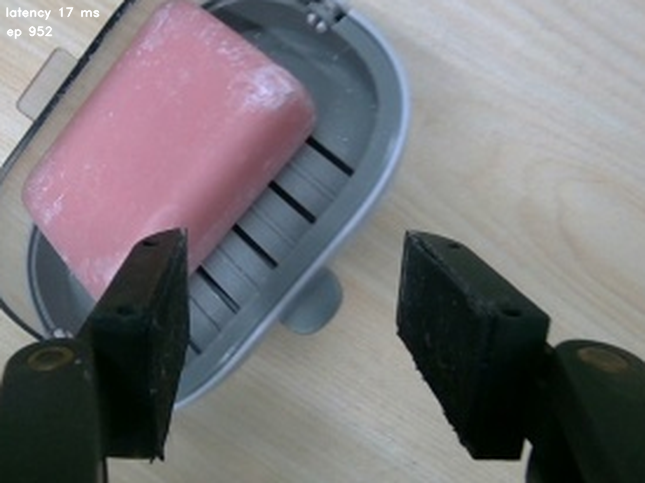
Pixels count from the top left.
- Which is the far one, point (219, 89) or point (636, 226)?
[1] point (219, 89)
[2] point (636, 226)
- [2] point (636, 226)
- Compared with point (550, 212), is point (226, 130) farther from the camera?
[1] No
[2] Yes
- [1] No
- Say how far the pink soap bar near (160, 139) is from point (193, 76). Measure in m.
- 0.018 m.
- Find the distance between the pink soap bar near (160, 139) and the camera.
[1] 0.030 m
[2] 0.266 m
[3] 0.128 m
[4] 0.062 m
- [3] 0.128 m
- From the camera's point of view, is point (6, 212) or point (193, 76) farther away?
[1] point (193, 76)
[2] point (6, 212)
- [2] point (6, 212)
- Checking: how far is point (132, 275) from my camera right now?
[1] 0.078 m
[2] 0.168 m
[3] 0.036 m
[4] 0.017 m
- [1] 0.078 m
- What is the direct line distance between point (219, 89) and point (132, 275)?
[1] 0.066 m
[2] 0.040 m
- [1] 0.066 m
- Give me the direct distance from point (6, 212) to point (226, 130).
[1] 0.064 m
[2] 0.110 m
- [2] 0.110 m
